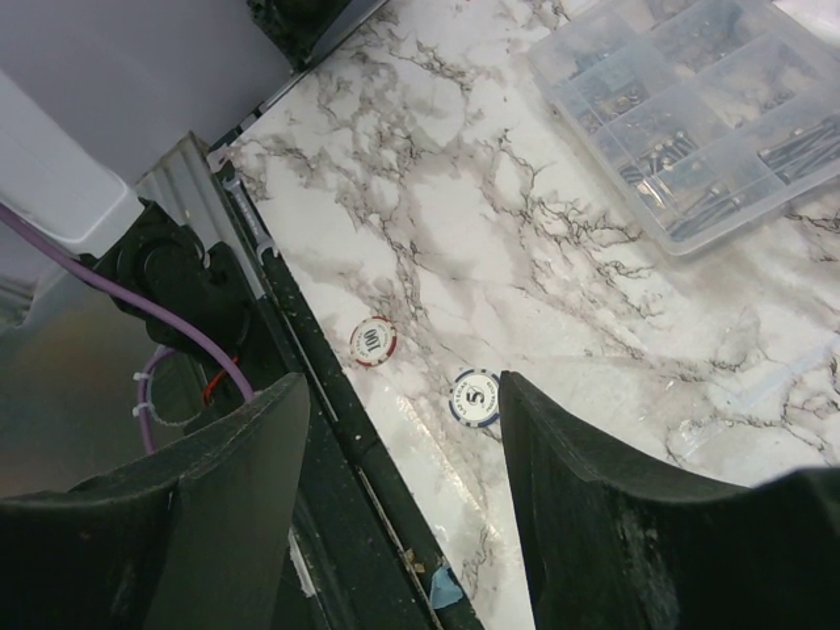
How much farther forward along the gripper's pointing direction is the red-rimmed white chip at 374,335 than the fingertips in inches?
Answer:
6.5
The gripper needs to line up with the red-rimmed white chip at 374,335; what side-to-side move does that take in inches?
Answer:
left 1.2
